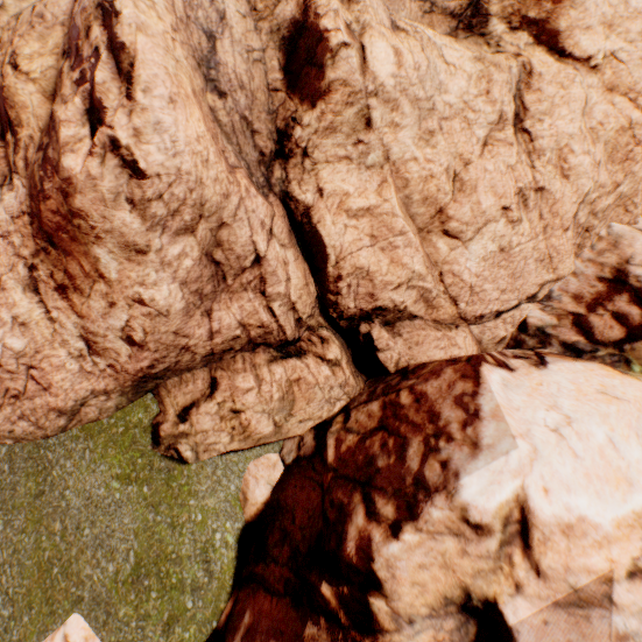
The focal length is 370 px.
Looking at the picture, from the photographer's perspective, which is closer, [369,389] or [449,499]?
[449,499]

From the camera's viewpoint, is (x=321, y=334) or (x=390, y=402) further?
(x=321, y=334)

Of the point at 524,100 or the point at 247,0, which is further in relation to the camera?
the point at 524,100

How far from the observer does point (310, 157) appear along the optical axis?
5.19 metres

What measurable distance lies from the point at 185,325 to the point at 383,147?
12.3ft

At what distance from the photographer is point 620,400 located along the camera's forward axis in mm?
4573

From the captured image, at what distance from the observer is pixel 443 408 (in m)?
4.62

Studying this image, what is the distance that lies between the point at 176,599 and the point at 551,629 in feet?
14.4

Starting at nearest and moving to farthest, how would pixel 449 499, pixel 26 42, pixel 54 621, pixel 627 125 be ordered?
pixel 449 499
pixel 26 42
pixel 54 621
pixel 627 125

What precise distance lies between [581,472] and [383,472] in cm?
199

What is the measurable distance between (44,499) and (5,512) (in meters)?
0.74

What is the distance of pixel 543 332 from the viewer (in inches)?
236

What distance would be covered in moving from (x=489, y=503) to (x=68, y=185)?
5557 mm

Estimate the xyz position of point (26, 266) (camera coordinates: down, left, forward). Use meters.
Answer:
(-0.74, 3.95, 4.83)

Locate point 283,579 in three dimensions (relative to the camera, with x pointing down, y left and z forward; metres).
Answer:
(3.13, 0.47, 4.70)

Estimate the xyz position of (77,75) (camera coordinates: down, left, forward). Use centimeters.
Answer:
(-279, 277, 400)

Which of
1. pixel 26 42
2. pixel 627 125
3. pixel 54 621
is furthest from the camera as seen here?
pixel 627 125

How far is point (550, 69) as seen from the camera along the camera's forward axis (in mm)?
5336

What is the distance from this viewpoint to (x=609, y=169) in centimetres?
592

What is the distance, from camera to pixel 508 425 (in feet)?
13.2

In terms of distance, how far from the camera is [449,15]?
565 cm

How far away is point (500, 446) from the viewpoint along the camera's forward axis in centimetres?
390

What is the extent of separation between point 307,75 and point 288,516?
6010 millimetres
